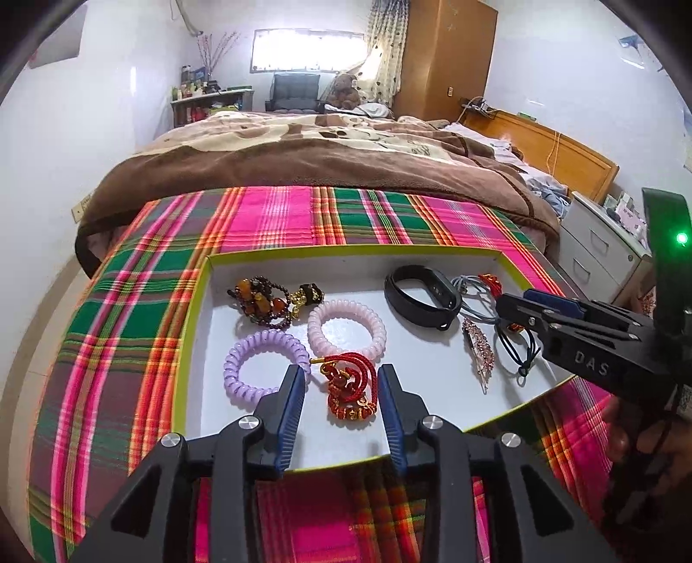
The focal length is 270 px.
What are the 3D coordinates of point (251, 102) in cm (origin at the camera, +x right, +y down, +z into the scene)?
(-92.9, -201.7, 200.3)

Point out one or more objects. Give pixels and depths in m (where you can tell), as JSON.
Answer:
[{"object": "white tray", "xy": [208, 329], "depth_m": 0.170}, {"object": "plaid cloth", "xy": [277, 217], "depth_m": 0.298}, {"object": "red cord bracelet", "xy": [350, 390]}]

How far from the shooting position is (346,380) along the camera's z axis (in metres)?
0.147

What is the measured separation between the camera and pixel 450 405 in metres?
0.153

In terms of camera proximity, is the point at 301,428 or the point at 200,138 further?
the point at 200,138

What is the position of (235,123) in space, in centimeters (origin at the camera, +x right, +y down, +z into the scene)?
(-48.9, -81.3, 93.0)

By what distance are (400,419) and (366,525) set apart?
78 millimetres

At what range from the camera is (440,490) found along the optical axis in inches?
1.96

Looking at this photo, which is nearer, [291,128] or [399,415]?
[399,415]

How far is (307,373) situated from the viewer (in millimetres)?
156

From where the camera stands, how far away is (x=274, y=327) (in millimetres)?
178

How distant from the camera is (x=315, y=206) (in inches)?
12.66

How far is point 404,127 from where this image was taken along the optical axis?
3.794 feet

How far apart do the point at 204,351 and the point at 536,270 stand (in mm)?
390

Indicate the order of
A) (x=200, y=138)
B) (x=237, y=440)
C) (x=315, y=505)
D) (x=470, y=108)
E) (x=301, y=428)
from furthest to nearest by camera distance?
1. (x=470, y=108)
2. (x=200, y=138)
3. (x=301, y=428)
4. (x=315, y=505)
5. (x=237, y=440)

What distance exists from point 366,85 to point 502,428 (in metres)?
2.998

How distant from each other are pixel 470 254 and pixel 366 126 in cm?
123.6

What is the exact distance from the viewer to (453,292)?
0.660 feet
